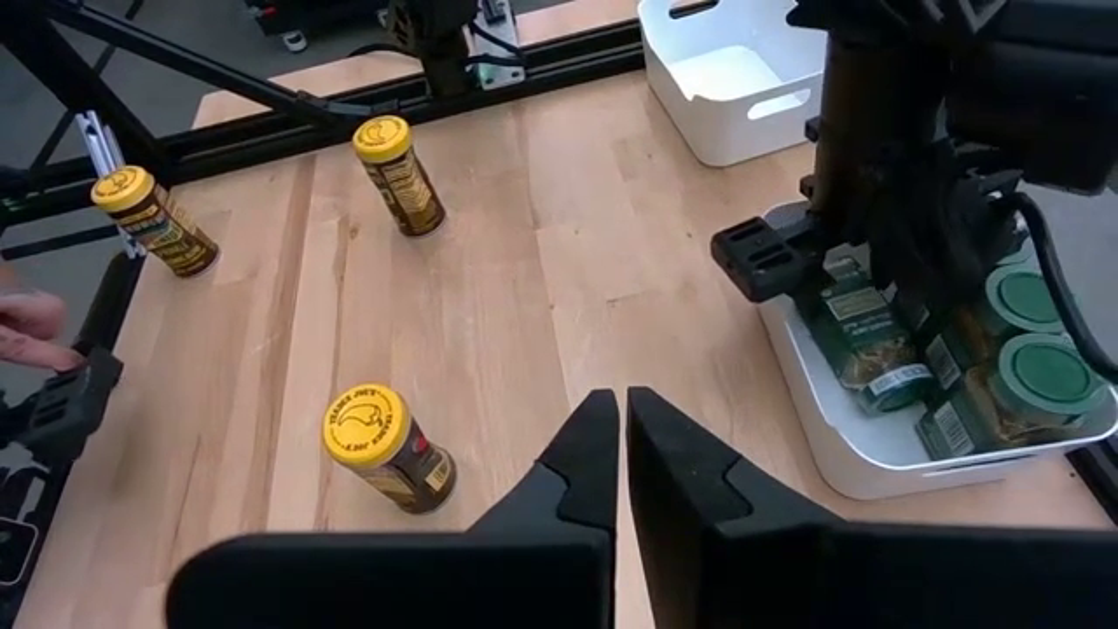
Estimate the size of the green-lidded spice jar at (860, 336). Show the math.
Physical size ≈ 8.6 cm
Opposite edges: (829, 285), (903, 406)
Size in pixels = sqrt((903 - 829)^2 + (406 - 285)^2) = 142 px
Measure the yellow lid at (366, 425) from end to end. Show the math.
Physical size ≈ 5.1 cm
Opposite edges: (324, 425), (409, 425)
Size in pixels = 409 - 324 = 85 px
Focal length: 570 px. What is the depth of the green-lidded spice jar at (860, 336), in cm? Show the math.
Distance = focal length * physical size / size in pixels = 570 * 8.6 / 142 = 34.5 cm
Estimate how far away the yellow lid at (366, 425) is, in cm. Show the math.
Distance = focal length * physical size / size in pixels = 570 * 5.1 / 85 = 34.2 cm
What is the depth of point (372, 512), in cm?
40.2
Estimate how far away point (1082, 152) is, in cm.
22.0
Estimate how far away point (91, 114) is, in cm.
57.9
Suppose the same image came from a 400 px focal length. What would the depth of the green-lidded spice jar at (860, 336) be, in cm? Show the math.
Distance = focal length * physical size / size in pixels = 400 * 8.6 / 142 = 24.2 cm
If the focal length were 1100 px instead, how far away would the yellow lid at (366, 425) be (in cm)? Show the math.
Distance = focal length * physical size / size in pixels = 1100 * 5.1 / 85 = 66.0 cm
